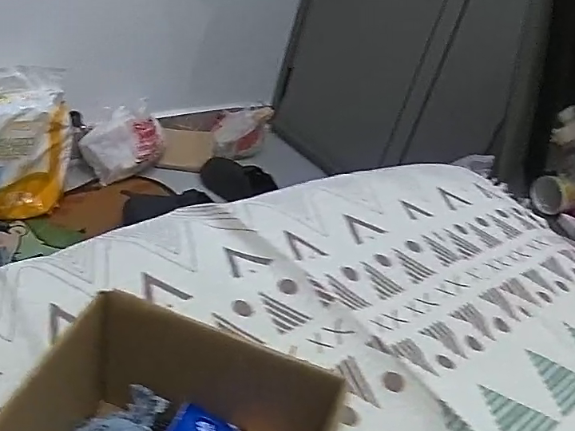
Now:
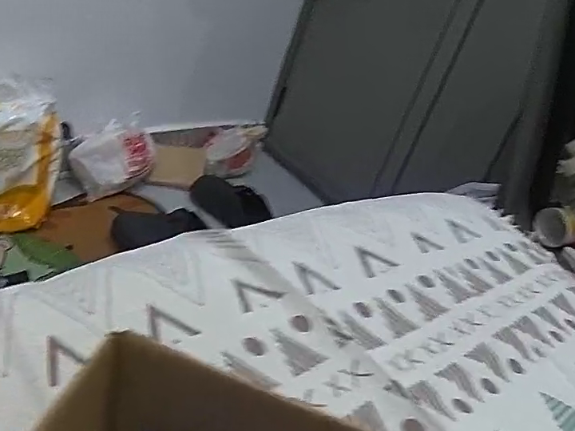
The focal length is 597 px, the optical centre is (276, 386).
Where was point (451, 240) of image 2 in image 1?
[441, 208]
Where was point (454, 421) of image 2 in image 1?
[436, 375]
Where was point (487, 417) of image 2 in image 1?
[470, 372]
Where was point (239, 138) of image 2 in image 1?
[247, 120]
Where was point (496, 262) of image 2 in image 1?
[486, 228]
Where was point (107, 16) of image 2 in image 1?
[110, 6]
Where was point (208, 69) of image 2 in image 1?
[214, 53]
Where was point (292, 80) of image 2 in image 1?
[297, 61]
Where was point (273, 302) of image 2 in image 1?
[262, 268]
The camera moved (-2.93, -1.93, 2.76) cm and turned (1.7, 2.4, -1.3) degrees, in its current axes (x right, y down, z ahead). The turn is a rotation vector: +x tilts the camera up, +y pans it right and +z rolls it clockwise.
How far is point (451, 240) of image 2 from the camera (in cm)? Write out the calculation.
Match in image 1: (441, 208)
Lens distortion: too large to triangulate
Depth ≈ 63.6 cm
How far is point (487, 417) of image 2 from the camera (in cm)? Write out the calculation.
Match in image 1: (470, 372)
Lens distortion: too large to triangulate
Depth ≈ 46.9 cm
